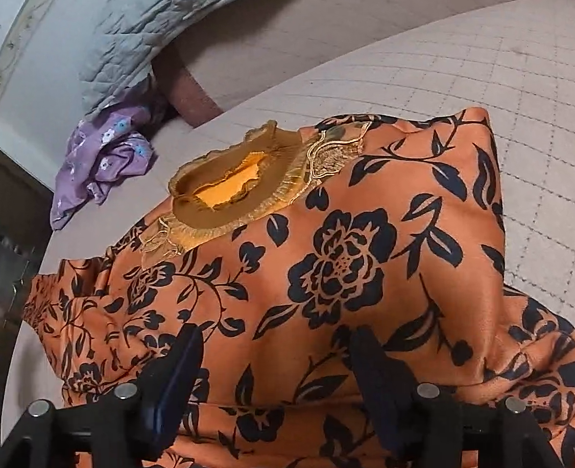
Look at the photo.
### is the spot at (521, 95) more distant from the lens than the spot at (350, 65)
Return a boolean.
false

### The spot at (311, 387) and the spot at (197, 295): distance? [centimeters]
about 13.3 cm

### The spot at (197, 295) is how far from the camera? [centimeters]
about 24.6 cm

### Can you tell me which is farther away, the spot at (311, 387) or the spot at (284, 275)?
the spot at (284, 275)

